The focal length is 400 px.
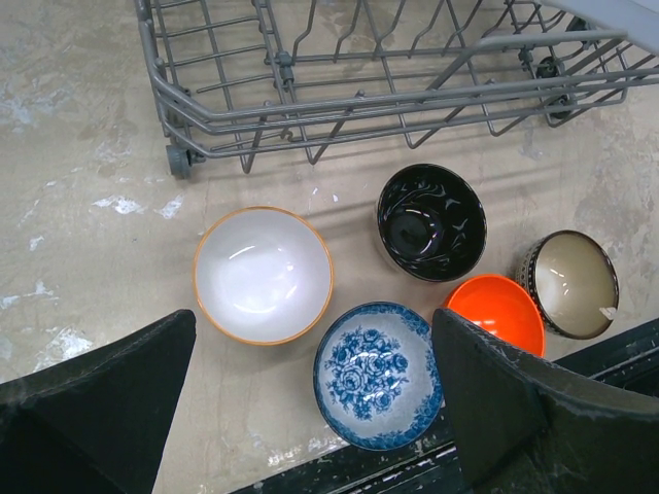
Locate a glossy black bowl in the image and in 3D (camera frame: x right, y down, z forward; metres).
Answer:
(430,221), at (0.100, -0.030, 0.416)

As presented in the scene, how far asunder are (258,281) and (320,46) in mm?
267

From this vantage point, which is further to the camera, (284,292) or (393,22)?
(393,22)

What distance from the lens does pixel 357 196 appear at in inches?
16.39

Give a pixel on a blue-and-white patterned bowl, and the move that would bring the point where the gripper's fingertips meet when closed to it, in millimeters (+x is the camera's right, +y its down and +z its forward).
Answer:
(377, 373), offset (49, 91, 229)

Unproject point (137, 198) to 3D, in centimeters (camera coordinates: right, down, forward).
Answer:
(-17.4, -4.6, 35.2)

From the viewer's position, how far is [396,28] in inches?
18.48

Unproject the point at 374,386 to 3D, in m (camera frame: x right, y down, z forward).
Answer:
(0.037, 0.127, 0.373)

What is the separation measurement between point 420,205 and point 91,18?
1.182 feet

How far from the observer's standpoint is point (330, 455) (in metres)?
0.363

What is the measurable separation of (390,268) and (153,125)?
0.869 feet

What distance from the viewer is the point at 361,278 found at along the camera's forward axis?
15.79 inches

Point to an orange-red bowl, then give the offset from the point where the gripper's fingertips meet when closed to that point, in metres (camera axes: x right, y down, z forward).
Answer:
(496, 312), offset (0.171, 0.037, 0.252)

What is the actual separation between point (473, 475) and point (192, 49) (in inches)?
16.65

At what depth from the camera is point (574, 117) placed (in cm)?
53.8

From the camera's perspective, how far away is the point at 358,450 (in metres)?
0.373

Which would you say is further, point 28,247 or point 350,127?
point 350,127

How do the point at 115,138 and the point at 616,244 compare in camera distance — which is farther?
the point at 616,244

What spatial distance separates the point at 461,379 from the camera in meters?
0.115

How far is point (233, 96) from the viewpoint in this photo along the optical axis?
1.294 feet
